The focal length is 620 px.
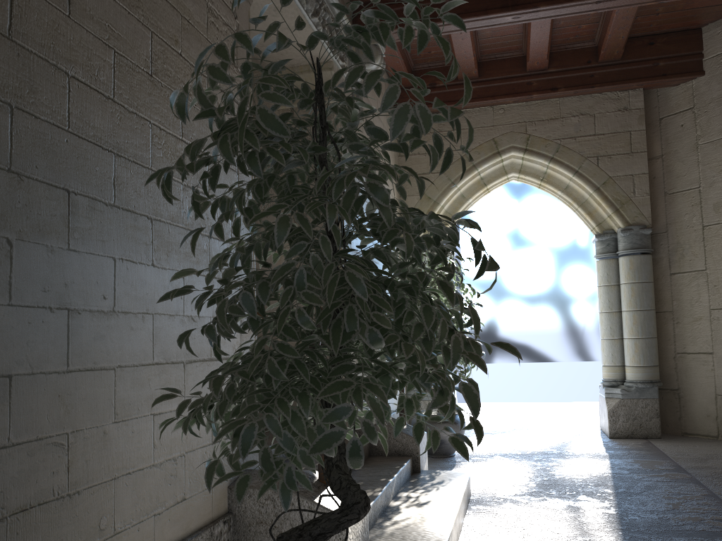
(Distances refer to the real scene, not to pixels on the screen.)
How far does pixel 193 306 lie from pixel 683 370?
4592 millimetres

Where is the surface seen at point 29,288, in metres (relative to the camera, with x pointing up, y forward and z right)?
(0.02, 1.30, -0.69)

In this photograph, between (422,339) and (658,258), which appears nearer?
(422,339)

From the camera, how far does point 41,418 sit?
1.31 m

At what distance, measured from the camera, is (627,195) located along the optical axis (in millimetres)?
5280

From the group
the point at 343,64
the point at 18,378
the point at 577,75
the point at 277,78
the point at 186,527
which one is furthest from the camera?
the point at 577,75

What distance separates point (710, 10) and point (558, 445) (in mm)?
3572

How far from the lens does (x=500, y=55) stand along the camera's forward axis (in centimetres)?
545

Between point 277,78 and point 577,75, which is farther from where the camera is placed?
point 577,75

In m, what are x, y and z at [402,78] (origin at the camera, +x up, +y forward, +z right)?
(1.94, 5.46, 0.37)

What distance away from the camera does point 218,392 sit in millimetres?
1080

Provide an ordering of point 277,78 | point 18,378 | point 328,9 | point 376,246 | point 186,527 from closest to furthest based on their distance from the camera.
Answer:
point 277,78, point 18,378, point 376,246, point 186,527, point 328,9

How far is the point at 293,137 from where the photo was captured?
1307 mm

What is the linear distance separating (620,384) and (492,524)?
115 inches

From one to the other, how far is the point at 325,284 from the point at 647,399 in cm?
476

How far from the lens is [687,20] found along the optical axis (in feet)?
16.3

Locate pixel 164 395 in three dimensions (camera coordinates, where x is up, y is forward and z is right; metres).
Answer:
(-0.21, 1.39, -0.44)

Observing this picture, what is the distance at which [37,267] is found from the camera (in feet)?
4.33

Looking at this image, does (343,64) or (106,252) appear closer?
(106,252)

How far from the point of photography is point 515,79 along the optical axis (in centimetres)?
542

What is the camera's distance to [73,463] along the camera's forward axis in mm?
1400

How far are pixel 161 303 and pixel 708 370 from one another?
4698 millimetres

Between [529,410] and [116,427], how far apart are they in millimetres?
6424
